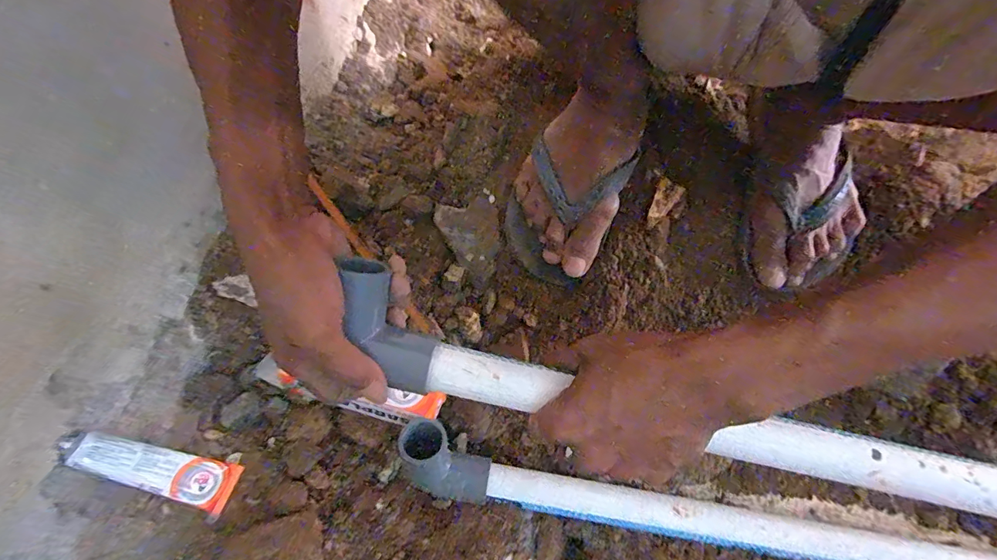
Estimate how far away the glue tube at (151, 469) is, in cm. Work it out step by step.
Opposite edges: (60, 442), (228, 499)
Physical span ≈ 14.8 cm
Span in the image = √((228 - 60)² + (499 - 442)²) = 177 px
Focal length ≈ 430 px
Distance = focal length · physical span / span in the image = 430 · 14.8 / 177 = 36.0 cm
